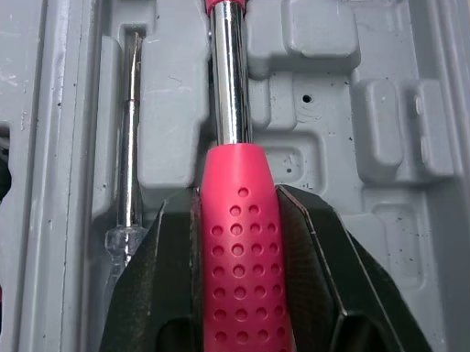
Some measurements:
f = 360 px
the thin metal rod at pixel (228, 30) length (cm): 4.0
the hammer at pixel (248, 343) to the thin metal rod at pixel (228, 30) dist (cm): 8.1
